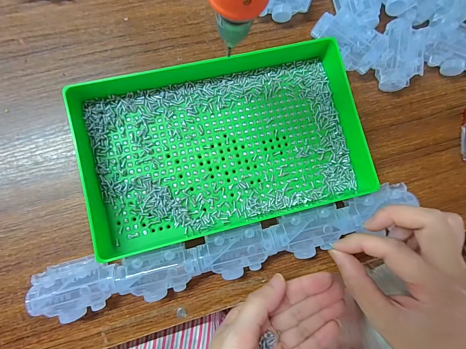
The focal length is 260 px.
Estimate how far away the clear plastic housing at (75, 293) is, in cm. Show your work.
Opposite edges: (25, 305), (114, 279)
True span ≈ 7.8 cm
Span in the image = √((114 - 25)² + (305 - 279)²) = 93 px
Distance = focal length · true span / span in the image = 260 · 7.8 / 93 = 21.8 cm
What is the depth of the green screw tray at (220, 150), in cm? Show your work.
Opposite edges: (80, 175), (359, 119)
True span ≈ 26.5 cm
Span in the image = √((359 - 80)² + (175 - 119)²) = 285 px
Distance = focal length · true span / span in the image = 260 · 26.5 / 285 = 24.2 cm
